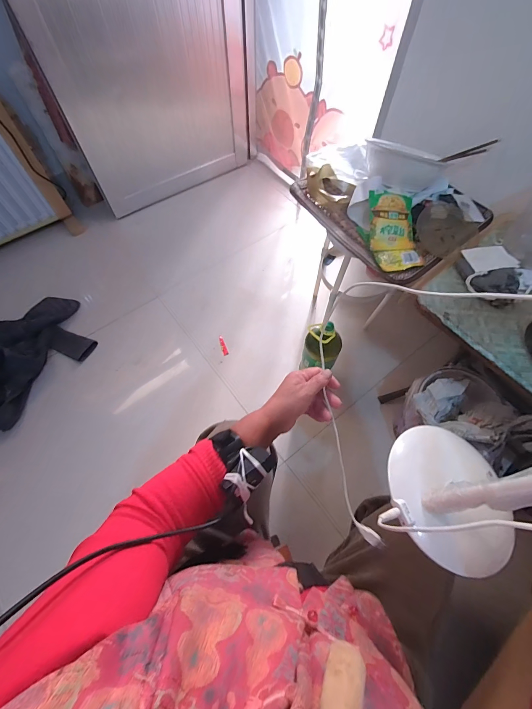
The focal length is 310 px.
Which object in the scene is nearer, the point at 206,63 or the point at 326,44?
the point at 326,44

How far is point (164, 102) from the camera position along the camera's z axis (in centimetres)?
127.3

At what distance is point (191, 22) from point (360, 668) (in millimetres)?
1713

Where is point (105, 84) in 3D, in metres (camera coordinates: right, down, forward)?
(-0.589, -0.990, 1.118)

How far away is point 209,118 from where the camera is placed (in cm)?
141.3

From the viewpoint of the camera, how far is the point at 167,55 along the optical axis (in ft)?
3.769

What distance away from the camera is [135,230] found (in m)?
1.669

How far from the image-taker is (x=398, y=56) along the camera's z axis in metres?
0.843

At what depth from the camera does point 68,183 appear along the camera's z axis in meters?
1.436

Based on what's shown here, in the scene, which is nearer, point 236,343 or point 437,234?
point 437,234

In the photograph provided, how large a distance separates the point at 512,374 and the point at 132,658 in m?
0.696

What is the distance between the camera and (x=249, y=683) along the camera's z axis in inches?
8.52

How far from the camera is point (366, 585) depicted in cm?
47.5

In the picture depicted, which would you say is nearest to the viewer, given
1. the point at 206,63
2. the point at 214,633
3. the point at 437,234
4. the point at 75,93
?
the point at 214,633

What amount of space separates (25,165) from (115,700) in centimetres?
163.8

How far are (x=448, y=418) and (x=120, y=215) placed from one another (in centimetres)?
165.3

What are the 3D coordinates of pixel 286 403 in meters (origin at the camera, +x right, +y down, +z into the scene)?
(0.030, 0.070, 0.436)

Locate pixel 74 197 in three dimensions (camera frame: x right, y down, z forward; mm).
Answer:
(-912, -748, 1451)

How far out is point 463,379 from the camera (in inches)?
31.91

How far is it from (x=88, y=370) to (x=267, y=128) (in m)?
1.420

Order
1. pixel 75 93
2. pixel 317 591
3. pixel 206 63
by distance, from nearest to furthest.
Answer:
pixel 317 591, pixel 75 93, pixel 206 63

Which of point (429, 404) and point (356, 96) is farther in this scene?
point (356, 96)

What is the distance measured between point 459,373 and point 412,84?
2.649 feet
